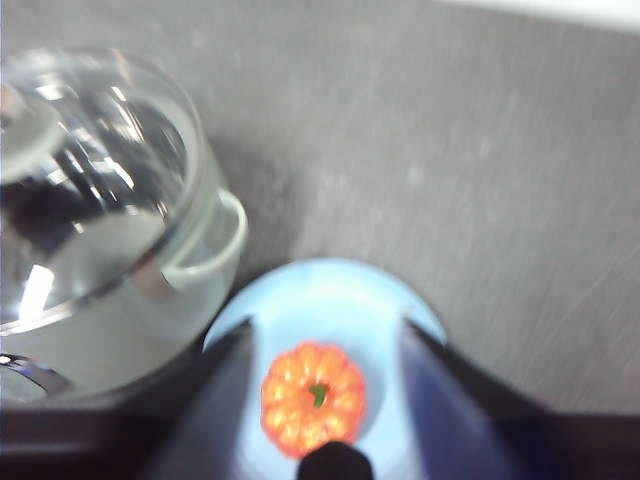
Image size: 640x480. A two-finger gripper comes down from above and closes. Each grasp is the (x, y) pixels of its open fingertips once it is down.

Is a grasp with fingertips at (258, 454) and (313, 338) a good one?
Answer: Yes

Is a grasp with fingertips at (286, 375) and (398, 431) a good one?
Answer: No

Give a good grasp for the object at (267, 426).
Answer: [[252, 422], [373, 385]]

